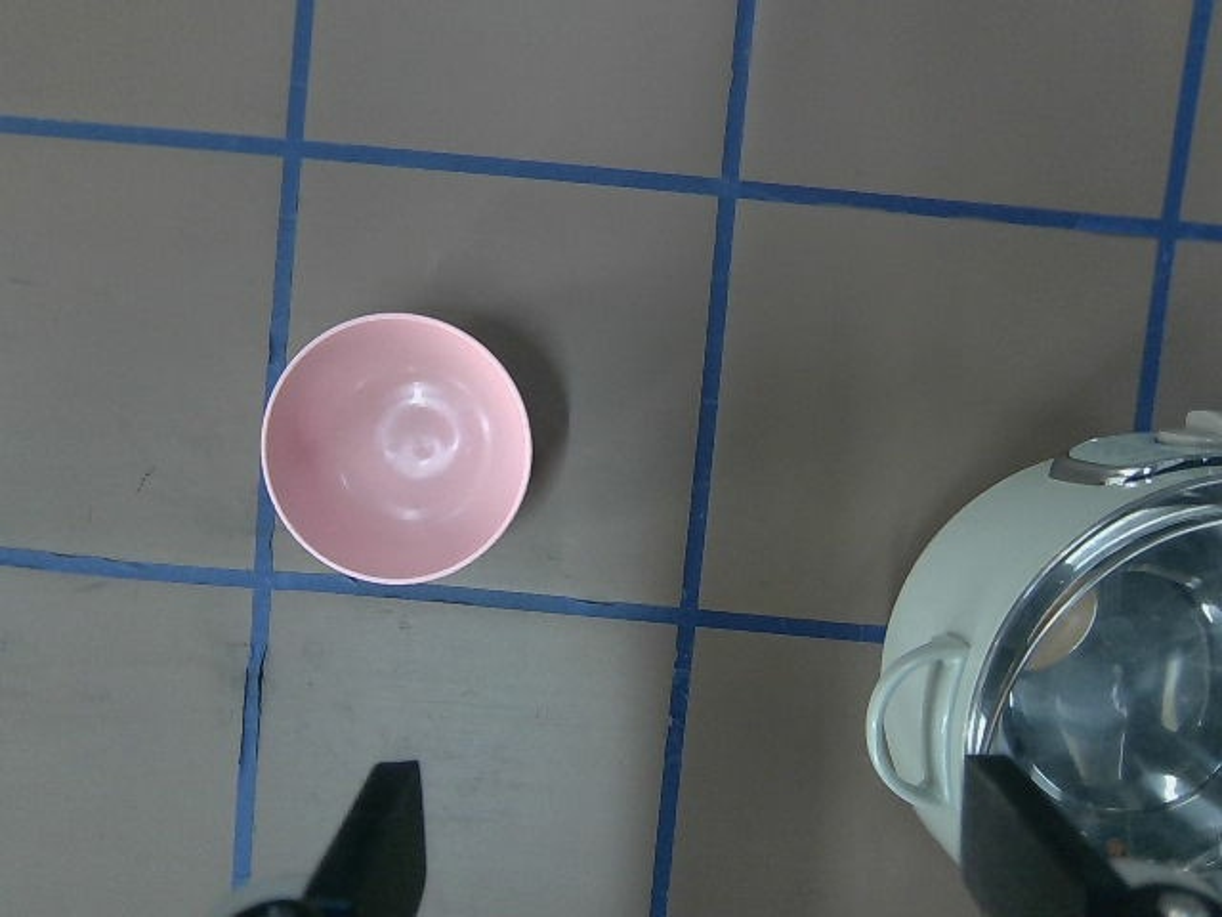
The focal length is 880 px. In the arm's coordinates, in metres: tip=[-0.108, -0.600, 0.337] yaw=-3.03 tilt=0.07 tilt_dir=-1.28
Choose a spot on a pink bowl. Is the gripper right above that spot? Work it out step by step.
Pink bowl: at (396, 428)
Spot straight below the gripper: (646, 541)
Gap right in the picture: about -0.136 m
Gap up in the picture: about 0.064 m
Picture right, in the arm's axes = (cos(yaw), sin(yaw)) = (cos(-3.03), sin(-3.03)) = (-0.994, -0.111)
Picture up, in the arm's axes = (-sin(yaw), cos(yaw)) = (0.111, -0.994)
Move = gap right * picture right + gap up * picture up = -0.136 * (-0.994, -0.111) + 0.064 * (0.111, -0.994) = (0.142, -0.049) m
Goal = tip + move = (-0.108, -0.600) + (0.142, -0.049) = (0.034, -0.649) m
Distance to move = sqrt(0.142^2 + (-0.049)^2) = 0.150 m
Lined up (within 0.02 m)? 0.150 >= 0.02, so no
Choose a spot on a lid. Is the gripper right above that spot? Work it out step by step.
Lid: at (1100, 686)
Spot straight below the gripper: (646, 541)
Gap right in the picture: about 0.233 m
Gap up in the picture: about -0.072 m
Picture right, in the arm's axes = (cos(yaw), sin(yaw)) = (cos(-3.03), sin(-3.03)) = (-0.994, -0.111)
Picture up, in the arm's axes = (-sin(yaw), cos(yaw)) = (0.111, -0.994)
Move = gap right * picture right + gap up * picture up = 0.233 * (-0.994, -0.111) + (-0.072) * (0.111, -0.994) = (-0.240, 0.046) m
Goal = tip + move = (-0.108, -0.600) + (-0.240, 0.046) = (-0.348, -0.554) m
Distance to move = sqrt((-0.240)^2 + 0.046^2) = 0.244 m
Lined up (within 0.02 m)? 0.244 >= 0.02, so no
